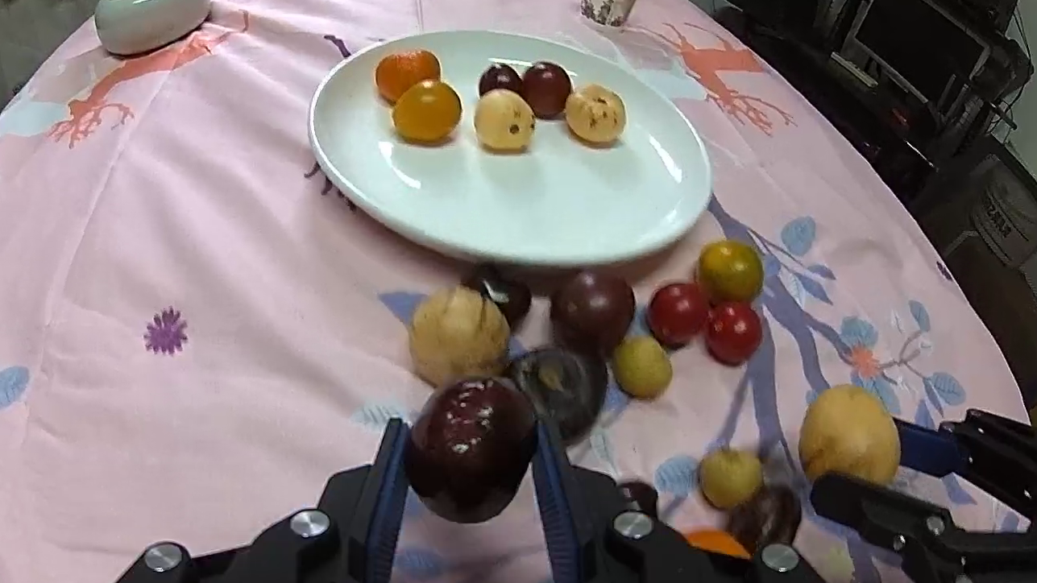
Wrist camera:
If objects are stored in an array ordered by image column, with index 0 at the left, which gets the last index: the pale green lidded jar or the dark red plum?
The dark red plum
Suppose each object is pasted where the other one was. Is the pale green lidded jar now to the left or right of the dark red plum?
Right
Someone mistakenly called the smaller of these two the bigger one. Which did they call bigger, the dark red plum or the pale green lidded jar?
The dark red plum
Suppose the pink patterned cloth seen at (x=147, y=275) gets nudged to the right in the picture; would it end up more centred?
Yes
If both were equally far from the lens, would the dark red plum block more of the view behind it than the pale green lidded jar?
No
